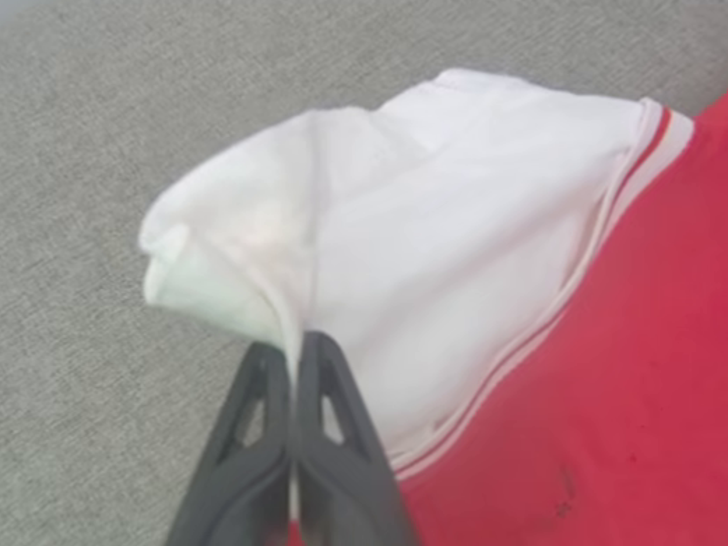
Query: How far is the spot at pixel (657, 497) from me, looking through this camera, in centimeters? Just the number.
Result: 20.0
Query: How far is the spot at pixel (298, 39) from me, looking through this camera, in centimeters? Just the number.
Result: 28.8
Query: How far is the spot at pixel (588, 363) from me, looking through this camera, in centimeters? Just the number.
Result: 21.9
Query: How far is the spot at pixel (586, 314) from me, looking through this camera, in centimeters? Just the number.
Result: 22.3
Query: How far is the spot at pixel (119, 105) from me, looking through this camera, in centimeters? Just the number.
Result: 27.6
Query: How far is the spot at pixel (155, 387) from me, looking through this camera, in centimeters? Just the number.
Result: 21.8
